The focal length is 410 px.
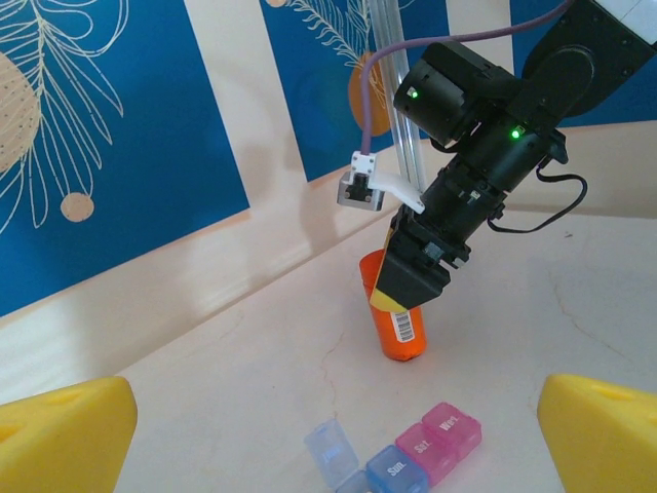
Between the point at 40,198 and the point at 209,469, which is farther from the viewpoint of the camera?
the point at 40,198

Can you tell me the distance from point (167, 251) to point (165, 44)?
0.284 metres

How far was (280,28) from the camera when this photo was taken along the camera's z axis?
661mm

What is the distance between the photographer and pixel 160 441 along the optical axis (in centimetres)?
39.4

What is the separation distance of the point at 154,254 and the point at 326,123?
38.4cm

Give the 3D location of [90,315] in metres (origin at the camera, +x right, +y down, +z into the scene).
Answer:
(-0.308, 0.090, 0.518)

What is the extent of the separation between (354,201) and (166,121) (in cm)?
34.6

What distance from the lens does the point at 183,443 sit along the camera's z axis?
384 millimetres

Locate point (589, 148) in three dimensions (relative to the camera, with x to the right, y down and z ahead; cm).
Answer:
(41.6, -15.6, 63.8)

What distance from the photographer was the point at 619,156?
0.613 metres

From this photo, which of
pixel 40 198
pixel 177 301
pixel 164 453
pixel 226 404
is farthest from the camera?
pixel 177 301

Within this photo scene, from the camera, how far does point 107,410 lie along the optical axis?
83 mm

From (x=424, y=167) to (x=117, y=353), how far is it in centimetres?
67.9

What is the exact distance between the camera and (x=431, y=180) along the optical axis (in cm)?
88.4

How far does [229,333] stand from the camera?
0.555 meters

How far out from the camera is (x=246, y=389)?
0.435 m

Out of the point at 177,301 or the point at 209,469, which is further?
the point at 177,301

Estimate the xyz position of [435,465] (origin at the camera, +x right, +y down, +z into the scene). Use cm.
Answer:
(7.3, 15.1, 27.6)

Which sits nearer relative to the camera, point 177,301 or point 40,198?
point 40,198

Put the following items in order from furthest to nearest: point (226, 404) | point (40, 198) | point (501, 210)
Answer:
point (40, 198), point (226, 404), point (501, 210)

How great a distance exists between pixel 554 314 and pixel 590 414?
40.2cm

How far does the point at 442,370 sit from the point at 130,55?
1.761ft

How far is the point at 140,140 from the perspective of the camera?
53.8 centimetres
